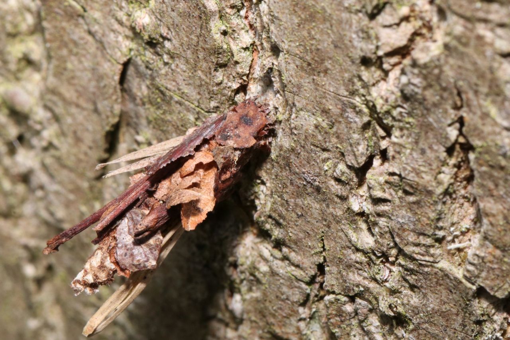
Can you tell how far the dried leaf fragment at (134,249) is from the camera? Answer in centimetres.
around 4 cm
What depth does the camera see the thin twig at (129,288) at? Answer in centimetres.
around 4 cm
